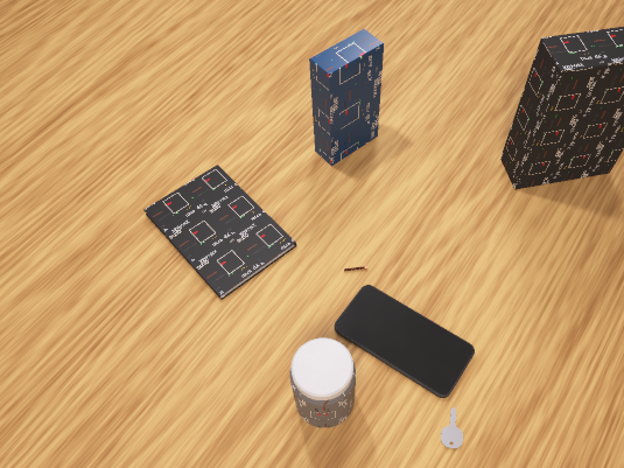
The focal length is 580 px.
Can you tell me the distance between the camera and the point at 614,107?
2.329 ft

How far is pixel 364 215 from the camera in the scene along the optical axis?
0.806 metres

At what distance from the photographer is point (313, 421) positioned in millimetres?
627

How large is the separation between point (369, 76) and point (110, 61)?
469 mm

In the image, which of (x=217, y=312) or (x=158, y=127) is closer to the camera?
(x=217, y=312)

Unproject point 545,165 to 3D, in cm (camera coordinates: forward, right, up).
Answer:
(78.3, 32.0, 9.5)

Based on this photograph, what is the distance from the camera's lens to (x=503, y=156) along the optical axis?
840 millimetres

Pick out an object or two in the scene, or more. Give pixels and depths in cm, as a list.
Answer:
- box (584,102): 69.2 cm
- key (451,433): 62.9 cm
- book (219,230): 79.0 cm

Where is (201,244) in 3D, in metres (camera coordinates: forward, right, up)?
(0.779, -0.144, -0.014)

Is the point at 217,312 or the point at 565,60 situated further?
the point at 217,312

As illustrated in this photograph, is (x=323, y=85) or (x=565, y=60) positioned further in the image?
(x=323, y=85)

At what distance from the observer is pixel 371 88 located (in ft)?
2.603

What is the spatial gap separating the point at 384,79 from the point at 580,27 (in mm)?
378

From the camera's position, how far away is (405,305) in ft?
2.354

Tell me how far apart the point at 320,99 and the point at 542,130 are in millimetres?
287

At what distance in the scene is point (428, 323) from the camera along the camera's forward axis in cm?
70.0

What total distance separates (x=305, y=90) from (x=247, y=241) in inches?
11.87

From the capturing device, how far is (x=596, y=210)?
79.3cm
